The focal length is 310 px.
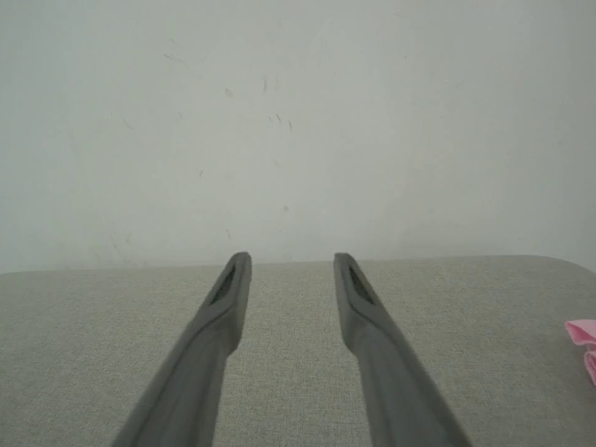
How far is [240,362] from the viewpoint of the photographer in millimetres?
281

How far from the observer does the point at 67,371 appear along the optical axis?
0.935 ft

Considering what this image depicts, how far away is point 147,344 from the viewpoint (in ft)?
1.02

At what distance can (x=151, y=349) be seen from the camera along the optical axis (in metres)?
0.30

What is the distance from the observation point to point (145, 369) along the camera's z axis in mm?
277

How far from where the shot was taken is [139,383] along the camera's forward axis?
0.854 feet
